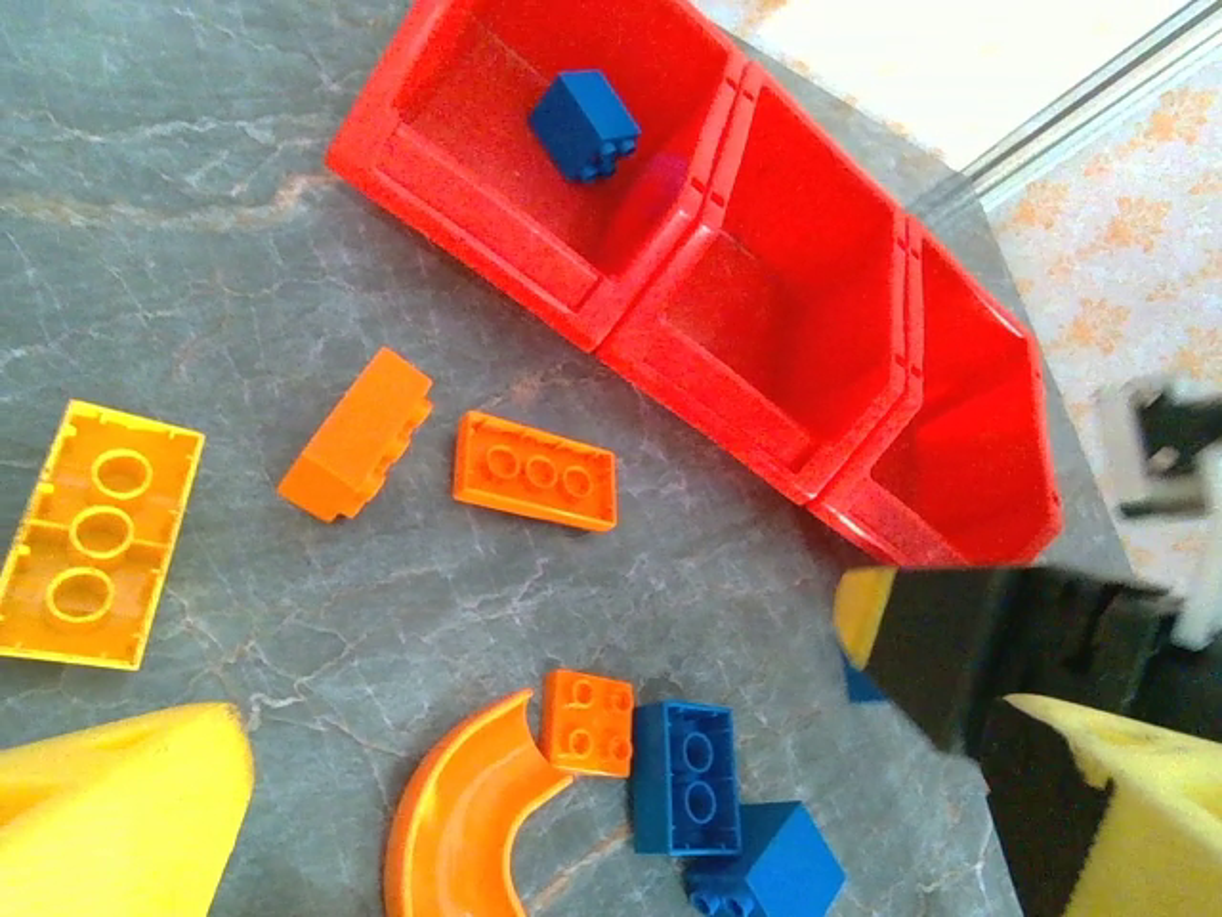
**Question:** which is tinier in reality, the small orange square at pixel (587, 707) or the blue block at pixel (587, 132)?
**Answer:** small orange square

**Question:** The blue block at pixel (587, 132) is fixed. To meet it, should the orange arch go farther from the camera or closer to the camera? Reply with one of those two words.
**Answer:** farther

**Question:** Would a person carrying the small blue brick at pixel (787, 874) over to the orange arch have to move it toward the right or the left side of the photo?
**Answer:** left

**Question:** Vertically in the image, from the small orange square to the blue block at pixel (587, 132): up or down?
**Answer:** up

